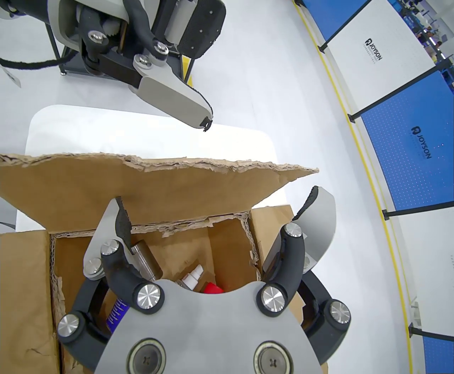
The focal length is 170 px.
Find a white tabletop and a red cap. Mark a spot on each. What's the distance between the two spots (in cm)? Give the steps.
White tabletop: at (71, 130), depth ≈ 32.3 cm
Red cap: at (213, 287), depth ≈ 31.1 cm
Offset across the image ≈ 39.8 cm
Depth offset = 32.3 - 31.1 = 1.2 cm
Distance = sqrt(offset across the image^2 + depth offset^2) = sqrt(39.8^2 + 1.2^2) = 39.8 cm
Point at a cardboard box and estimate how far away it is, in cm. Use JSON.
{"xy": [227, 247], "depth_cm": 29.9}
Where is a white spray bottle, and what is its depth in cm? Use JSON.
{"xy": [194, 274], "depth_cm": 31.8}
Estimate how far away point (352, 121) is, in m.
2.314
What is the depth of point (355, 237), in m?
1.648
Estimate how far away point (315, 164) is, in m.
1.710
